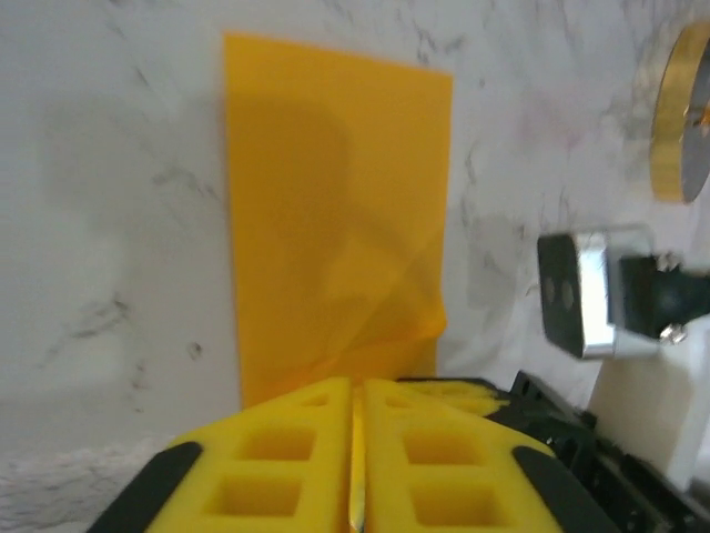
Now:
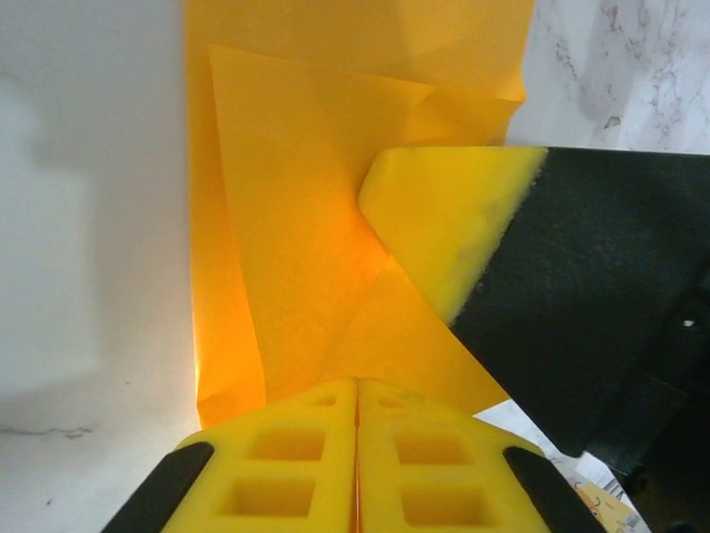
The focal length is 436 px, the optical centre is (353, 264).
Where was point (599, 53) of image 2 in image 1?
[515, 253]
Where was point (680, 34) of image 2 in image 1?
[575, 225]
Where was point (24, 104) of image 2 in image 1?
[210, 360]
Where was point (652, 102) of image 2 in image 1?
hidden
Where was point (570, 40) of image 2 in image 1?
[493, 252]
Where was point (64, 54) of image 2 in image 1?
[229, 335]
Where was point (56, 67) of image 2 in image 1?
[225, 341]
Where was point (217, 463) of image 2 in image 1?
on the gripper
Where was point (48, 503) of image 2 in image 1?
out of view
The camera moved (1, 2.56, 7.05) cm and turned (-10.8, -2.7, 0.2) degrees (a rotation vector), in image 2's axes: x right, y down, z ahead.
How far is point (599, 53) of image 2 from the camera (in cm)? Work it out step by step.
Match in image 1: (515, 253)
Lens distortion: small
Without the rotation = (515, 253) rotated by (10.8, 2.7, -0.2) degrees = (543, 168)
Parallax in y = 168 − 53 = 115 px
Pixels from centre = 168 − 264 = -96 px
Depth = (focal length × move down − pixels from centre × move ahead) / parallax = (436 × 2.56 − (-96) × 7.05) / 115 = (1116.16 − (-676.8)) / 115 = 1792.96 / 115 = 15.6 cm
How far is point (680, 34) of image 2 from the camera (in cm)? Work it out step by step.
Match in image 1: (575, 225)
Lens distortion: small
Without the rotation = (575, 225) rotated by (10.8, 2.7, -0.2) degrees = (610, 137)
Parallax in y = 137 − 34 = 103 px
Pixels from centre = 137 − 264 = -127 px
Depth = (focal length × move down − pixels from centre × move ahead) / parallax = (436 × 2.56 − (-127) × 7.05) / 103 = (1116.16 − (-895.35)) / 103 = 2011.51 / 103 = 19.5 cm
